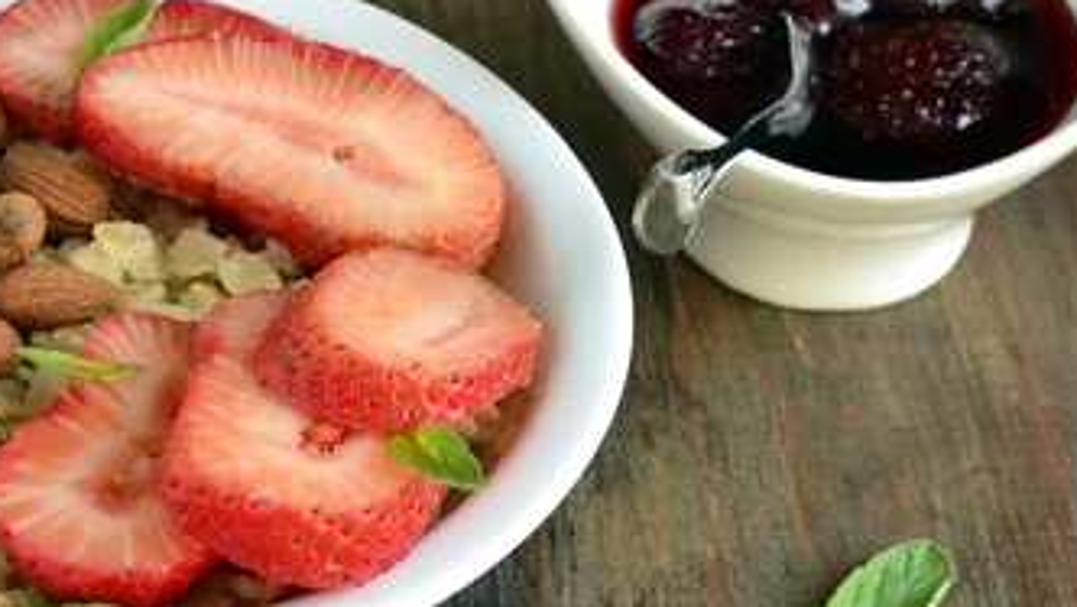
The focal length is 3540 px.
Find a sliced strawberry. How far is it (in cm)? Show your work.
Location: (296, 144)
Edge pixels: (79, 89), (504, 199)
Apparent size = √((504 - 79)² + (199 - 89)²) = 439 px
Real size ≈ 6.9 cm
Distance from the camera = focal length × real size / apparent size = 3540 × 6.9 / 439 = 55.6 cm
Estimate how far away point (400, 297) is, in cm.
52.6
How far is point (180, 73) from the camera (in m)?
0.565
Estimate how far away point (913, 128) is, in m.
0.566
